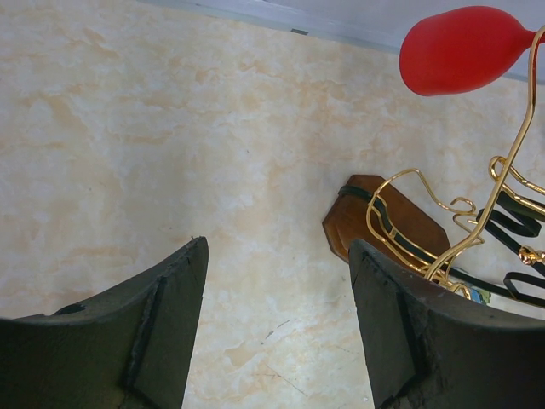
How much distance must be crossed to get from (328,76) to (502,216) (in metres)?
0.32

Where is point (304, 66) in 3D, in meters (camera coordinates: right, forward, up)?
(0.041, 0.494, 0.207)

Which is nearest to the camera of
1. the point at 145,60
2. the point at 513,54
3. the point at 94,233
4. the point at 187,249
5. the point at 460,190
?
the point at 187,249

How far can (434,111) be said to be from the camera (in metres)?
0.56

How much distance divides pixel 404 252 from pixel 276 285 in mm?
196

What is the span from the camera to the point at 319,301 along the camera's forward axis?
0.47 metres

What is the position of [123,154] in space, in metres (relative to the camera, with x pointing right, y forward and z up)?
(-0.191, 0.411, 0.062)

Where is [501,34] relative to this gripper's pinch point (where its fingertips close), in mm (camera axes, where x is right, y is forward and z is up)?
(185, 123, 160)

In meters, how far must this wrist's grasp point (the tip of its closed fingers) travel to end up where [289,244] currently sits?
0.32

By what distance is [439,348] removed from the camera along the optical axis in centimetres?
6.6

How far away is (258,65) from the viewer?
18.62 inches

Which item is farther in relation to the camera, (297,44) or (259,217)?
(297,44)

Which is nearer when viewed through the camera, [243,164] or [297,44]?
[243,164]

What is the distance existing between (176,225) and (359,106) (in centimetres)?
32.6

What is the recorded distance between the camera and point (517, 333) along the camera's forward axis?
0.04 meters

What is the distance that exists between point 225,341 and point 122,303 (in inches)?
14.97

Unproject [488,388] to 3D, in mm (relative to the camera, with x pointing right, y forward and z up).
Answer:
(36, 56, -31)

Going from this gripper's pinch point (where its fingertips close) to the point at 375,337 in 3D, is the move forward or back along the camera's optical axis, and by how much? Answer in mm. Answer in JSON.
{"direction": "back", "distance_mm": 39}

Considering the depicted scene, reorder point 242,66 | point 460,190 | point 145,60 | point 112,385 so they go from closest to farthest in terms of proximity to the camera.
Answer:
point 112,385, point 145,60, point 242,66, point 460,190

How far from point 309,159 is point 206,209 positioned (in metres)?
0.16

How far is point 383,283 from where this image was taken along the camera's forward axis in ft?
0.33

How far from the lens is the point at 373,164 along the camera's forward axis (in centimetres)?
51.3

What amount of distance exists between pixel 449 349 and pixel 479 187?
1.982 ft

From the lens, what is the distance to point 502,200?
0.26m

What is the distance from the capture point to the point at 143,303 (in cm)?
8.1

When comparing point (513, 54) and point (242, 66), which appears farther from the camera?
point (242, 66)

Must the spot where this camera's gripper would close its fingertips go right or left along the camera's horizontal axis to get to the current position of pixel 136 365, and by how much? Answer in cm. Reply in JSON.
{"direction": "left", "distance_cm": 3.4}
